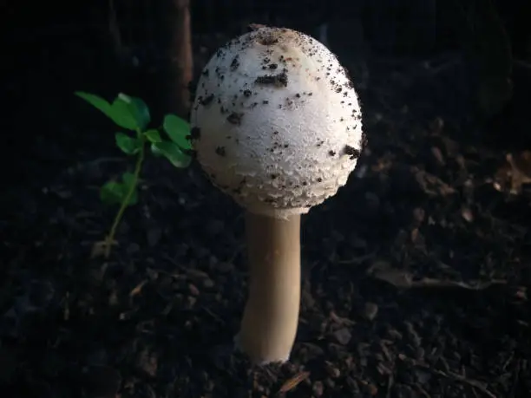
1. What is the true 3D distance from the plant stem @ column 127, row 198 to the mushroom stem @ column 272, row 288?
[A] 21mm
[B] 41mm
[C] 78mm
[C] 78mm
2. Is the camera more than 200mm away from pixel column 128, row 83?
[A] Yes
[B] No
[A] Yes
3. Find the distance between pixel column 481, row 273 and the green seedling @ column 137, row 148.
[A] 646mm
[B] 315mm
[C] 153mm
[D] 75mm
[C] 153mm
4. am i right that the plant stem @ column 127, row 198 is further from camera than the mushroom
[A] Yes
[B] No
[A] Yes
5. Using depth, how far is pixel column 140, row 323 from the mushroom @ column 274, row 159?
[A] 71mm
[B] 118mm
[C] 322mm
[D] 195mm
[B] 118mm
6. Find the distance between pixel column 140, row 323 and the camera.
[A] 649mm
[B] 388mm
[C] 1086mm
[B] 388mm
